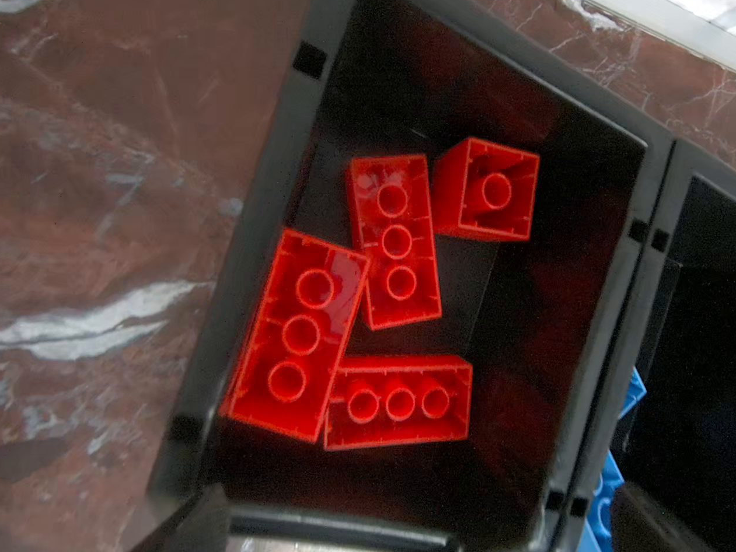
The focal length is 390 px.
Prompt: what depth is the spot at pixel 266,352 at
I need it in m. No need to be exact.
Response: 0.14 m, roughly.

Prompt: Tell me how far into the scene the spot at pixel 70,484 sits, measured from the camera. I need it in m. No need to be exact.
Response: 0.17 m or so.

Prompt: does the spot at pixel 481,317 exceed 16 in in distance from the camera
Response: no

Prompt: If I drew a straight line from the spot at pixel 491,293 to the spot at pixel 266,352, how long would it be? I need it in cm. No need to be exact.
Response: I'd say 11 cm.

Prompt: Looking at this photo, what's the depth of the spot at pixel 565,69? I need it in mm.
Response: It's roughly 112 mm from the lens.

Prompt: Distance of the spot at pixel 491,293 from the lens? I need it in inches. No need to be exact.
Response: About 7 in.

